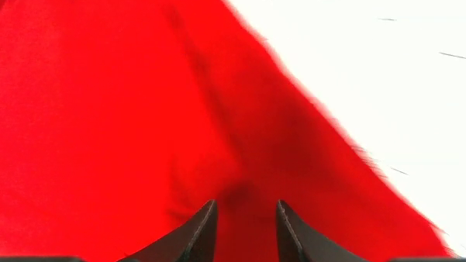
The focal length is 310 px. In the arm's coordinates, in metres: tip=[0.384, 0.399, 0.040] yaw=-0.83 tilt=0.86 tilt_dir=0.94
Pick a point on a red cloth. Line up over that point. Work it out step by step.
Red cloth: at (147, 108)
Where the gripper would land: (253, 202)
Error right in the image ≈ -0.062 m
Error up in the image ≈ 0.052 m
Image right, in the arm's axes = (cos(yaw), sin(yaw)) = (cos(-0.83), sin(-0.83)) = (0.675, -0.738)
Image up, in the arm's axes = (-sin(yaw), cos(yaw)) = (0.738, 0.675)
Move = error right * image right + error up * image up = -0.062 * (0.675, -0.738) + 0.052 * (0.738, 0.675) = (-0.003, 0.081) m
Target = tip + move = (0.384, 0.399) + (-0.003, 0.081) = (0.381, 0.480) m
Distance to move = sqrt((-0.003)^2 + 0.081^2) = 0.081 m
Lined up before moving (within 0.02 m)? 0.081 >= 0.02, so no
